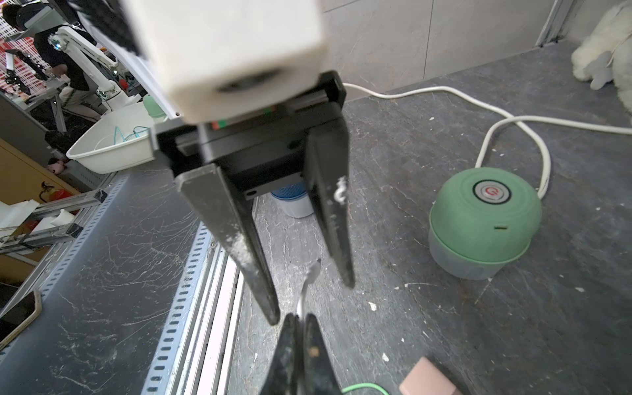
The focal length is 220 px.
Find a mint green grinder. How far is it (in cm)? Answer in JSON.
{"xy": [486, 213], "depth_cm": 20.2}
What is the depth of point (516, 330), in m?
0.233
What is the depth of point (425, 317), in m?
0.262
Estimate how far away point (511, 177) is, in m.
0.215
